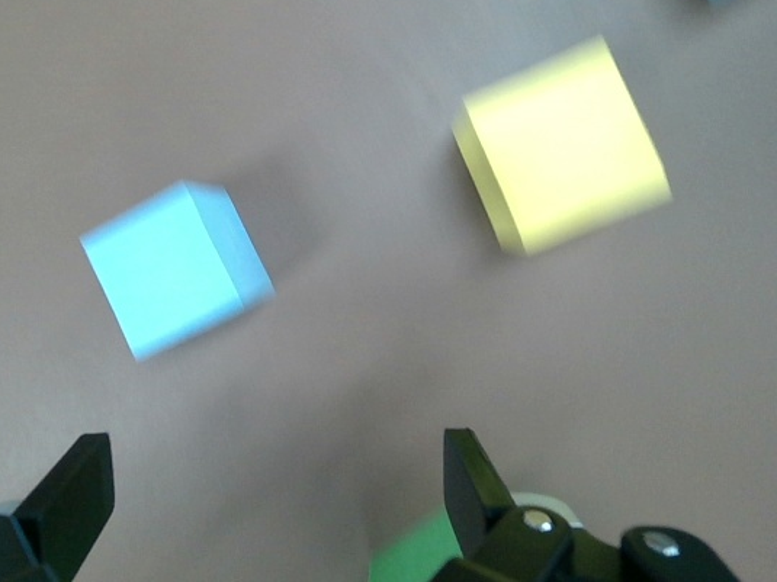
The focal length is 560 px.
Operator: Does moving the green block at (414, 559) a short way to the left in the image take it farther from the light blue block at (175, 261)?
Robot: No
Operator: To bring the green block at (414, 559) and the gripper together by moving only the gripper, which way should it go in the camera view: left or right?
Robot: Right
